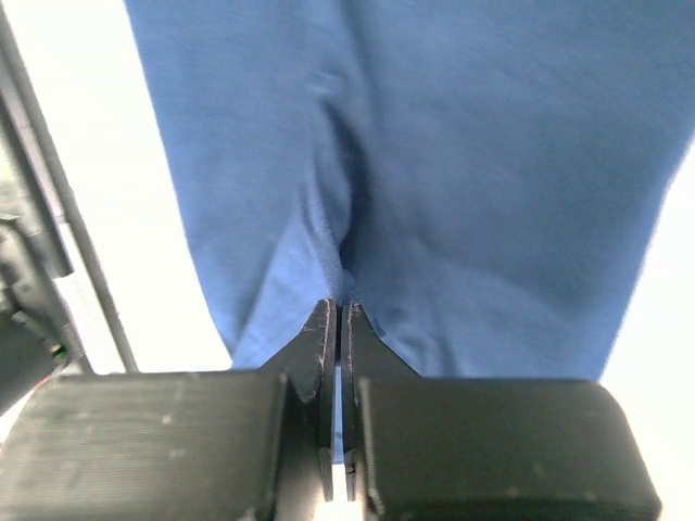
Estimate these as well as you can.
[request] What is the distance between the camera and point 343,264, in mm?
[reply] 195 mm, roughly.
[request] closer to camera: point 90,159 or point 477,194?
[reply] Pretty sure it's point 477,194.
[request] Give an estimate of the distance between point 140,96 and point 90,159. (Unit: mm)
[reply] 56 mm
[request] Guess how far point 570,320 is from the lens. (Unit: mm)
[reply] Maybe 173 mm.
[request] distance camera point 140,96
(Unit: mm)
[reply] The camera is 196 mm from point 140,96.
[request] How far from point 343,264 is point 570,320, in mm?
[reply] Looks like 98 mm.
[request] From where this photo was taken, how far away is point 204,174, in mm?
[reply] The camera is 198 mm from point 204,174.
